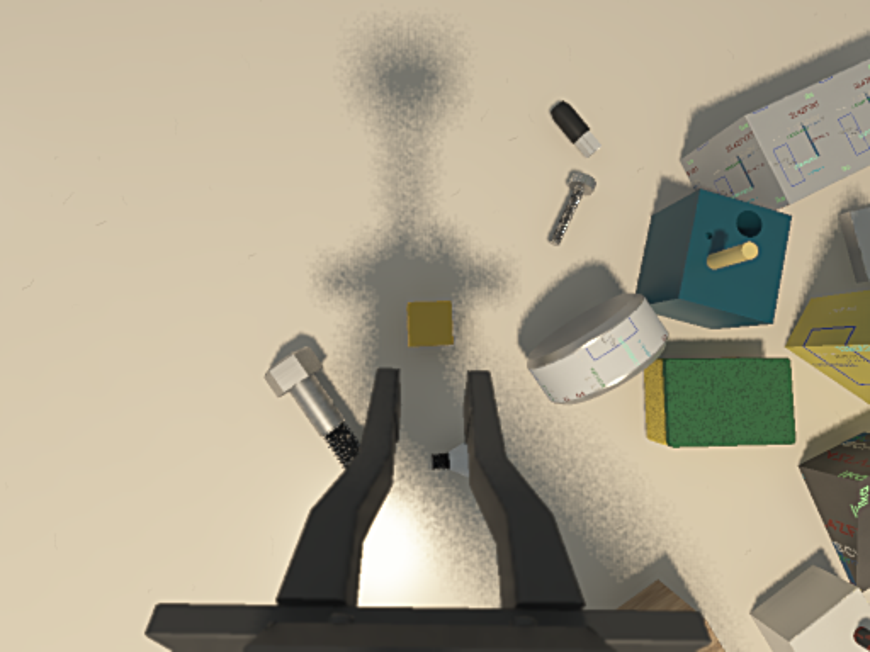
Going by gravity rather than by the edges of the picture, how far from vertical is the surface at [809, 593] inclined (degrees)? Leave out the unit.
0

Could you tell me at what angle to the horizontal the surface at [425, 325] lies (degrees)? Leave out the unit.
0

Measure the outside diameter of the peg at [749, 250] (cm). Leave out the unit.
1.0

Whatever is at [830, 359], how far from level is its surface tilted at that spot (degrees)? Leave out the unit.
90

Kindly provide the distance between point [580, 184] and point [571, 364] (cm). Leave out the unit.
14.8

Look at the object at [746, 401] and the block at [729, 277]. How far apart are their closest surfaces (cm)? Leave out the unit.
2.2

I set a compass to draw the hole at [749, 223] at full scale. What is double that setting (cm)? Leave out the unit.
1.8

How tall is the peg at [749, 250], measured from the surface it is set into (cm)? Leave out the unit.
3.0

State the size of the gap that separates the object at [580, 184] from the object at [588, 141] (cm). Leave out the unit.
2.0

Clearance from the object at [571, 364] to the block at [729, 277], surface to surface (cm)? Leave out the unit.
1.7

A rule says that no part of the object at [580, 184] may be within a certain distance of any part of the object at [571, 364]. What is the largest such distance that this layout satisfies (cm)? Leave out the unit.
5.1

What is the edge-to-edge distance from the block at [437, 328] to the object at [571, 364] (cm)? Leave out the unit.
5.0

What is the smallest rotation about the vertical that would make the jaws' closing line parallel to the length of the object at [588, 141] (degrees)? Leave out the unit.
49

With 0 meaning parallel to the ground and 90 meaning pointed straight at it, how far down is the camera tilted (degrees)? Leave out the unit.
83

